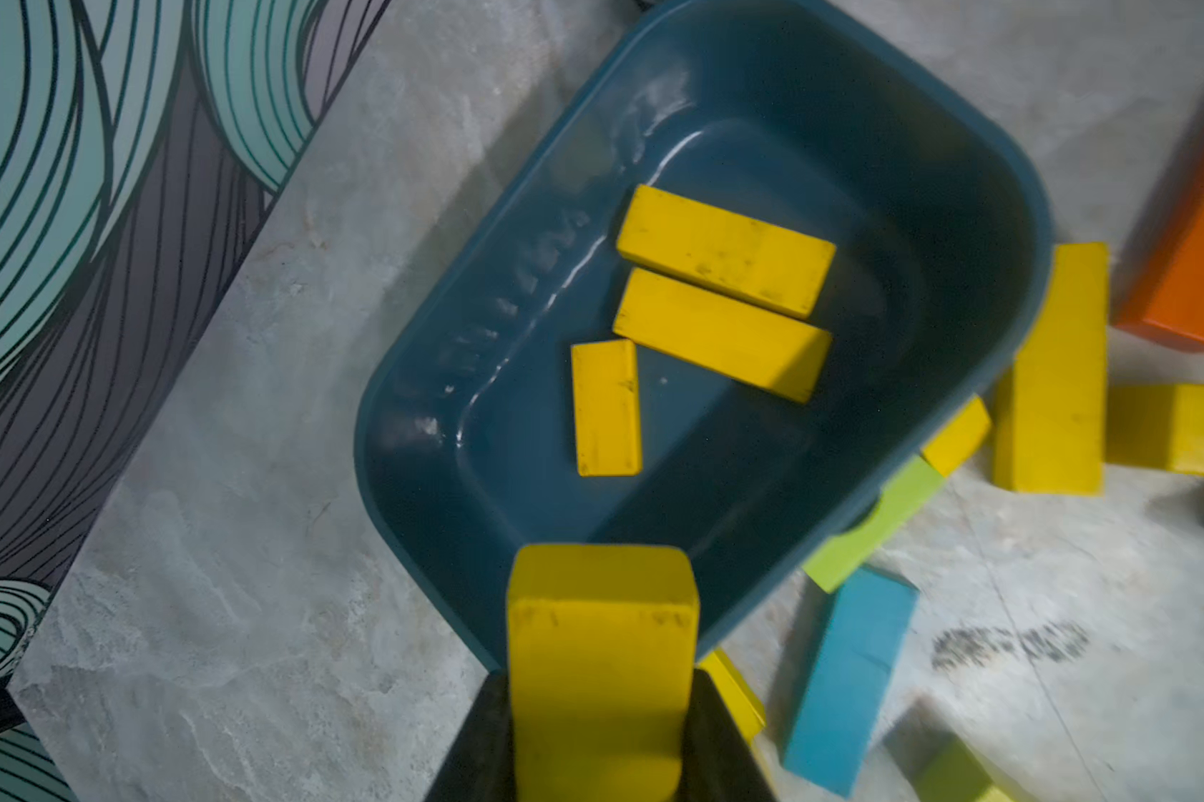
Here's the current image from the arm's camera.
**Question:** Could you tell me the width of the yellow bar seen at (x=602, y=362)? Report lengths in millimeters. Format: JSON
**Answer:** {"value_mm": 30}

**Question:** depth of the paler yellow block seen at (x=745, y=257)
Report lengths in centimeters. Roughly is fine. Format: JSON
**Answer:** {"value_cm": 21}

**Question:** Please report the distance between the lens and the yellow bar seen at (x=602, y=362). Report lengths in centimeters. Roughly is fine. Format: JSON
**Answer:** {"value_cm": 22}

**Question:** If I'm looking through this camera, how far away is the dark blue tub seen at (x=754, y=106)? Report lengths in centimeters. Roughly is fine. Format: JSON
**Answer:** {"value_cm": 21}

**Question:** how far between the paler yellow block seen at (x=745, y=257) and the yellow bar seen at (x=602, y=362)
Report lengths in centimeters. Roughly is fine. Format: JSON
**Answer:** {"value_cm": 8}

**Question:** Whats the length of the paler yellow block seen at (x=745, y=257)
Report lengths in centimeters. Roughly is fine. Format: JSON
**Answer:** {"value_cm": 9}

